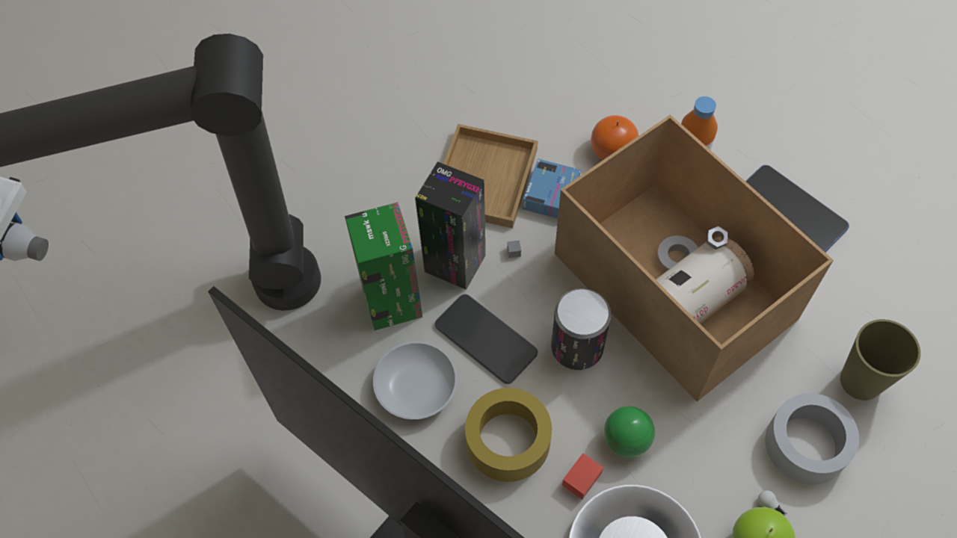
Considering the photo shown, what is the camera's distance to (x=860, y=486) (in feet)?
4.266

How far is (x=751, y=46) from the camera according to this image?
167.0 cm

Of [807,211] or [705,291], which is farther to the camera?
[807,211]

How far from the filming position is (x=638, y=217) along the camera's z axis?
1.505 m

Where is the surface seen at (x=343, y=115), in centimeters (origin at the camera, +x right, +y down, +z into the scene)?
(-21.8, -24.8, 161.3)

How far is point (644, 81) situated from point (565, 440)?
2.084 ft

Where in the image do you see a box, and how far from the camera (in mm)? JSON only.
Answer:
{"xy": [385, 264], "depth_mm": 1276}

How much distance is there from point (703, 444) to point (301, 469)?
1.757 feet

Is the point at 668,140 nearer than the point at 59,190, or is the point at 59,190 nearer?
the point at 668,140

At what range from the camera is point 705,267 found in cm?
136.1

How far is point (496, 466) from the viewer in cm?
127.2

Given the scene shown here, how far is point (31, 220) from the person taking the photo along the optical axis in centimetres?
152.4

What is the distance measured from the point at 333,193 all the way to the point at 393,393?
350 millimetres

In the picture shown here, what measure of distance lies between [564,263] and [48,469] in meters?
0.763

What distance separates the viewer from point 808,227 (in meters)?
1.485

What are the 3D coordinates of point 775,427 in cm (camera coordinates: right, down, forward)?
(38.4, 20.5, 129.1)

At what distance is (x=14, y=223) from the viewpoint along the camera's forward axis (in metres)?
1.299
